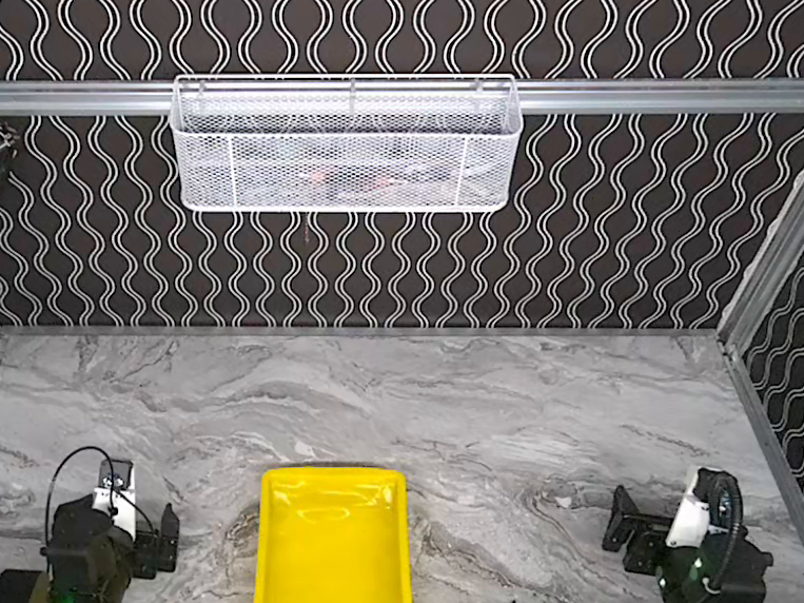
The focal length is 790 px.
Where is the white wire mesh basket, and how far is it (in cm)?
(337, 128), 60.6 cm
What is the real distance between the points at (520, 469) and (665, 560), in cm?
27.2
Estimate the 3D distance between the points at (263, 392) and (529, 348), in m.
0.417
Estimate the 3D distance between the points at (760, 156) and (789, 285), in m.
0.214
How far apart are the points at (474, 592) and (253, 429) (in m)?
0.375
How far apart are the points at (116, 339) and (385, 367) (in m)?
0.418
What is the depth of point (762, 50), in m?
0.925
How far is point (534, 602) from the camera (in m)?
0.953
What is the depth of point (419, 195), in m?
0.922
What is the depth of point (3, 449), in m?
1.095
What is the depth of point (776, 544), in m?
0.998
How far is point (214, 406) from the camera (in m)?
1.144
